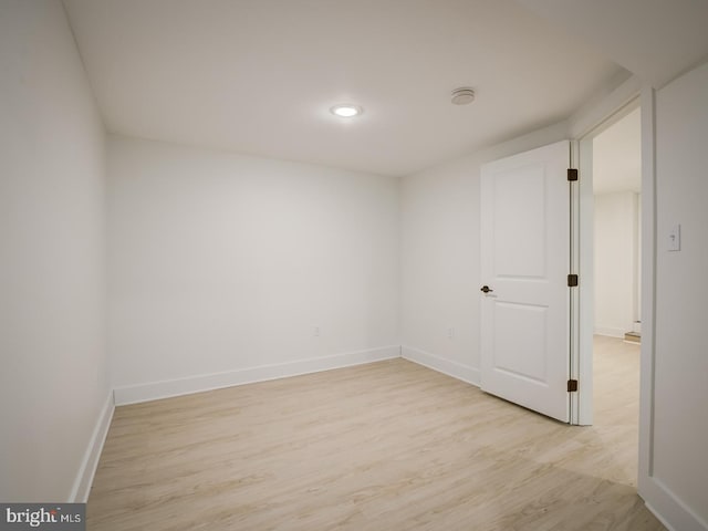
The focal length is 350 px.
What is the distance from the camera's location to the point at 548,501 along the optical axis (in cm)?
182

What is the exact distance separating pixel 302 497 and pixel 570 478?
59.8 inches

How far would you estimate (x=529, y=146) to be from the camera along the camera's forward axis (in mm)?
3074

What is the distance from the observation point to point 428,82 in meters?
2.17

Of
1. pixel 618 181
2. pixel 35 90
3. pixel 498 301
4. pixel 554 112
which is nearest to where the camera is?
pixel 35 90

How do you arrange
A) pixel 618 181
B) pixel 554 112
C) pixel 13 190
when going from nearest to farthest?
pixel 13 190 < pixel 554 112 < pixel 618 181

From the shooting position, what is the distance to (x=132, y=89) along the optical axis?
2.27 metres

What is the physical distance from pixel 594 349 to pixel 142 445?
5.61 metres

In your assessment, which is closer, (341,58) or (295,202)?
(341,58)

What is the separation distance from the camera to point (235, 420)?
277cm

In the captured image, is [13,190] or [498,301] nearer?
[13,190]

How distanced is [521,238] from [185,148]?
3183 mm

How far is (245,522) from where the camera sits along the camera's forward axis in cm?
167

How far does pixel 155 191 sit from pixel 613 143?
14.6ft

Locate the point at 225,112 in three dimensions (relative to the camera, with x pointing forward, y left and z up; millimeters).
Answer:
(2588, 948, 1127)

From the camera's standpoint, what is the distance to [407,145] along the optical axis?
3359 millimetres

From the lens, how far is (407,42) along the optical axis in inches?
69.7

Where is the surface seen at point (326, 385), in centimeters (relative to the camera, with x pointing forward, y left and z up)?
(359, 28, -122)

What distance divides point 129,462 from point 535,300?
10.2ft

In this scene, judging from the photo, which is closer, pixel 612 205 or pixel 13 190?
pixel 13 190

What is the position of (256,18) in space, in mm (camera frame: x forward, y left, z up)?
(1604, 446, 1127)

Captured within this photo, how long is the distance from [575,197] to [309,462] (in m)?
2.66

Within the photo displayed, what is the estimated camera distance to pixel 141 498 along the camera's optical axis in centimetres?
185
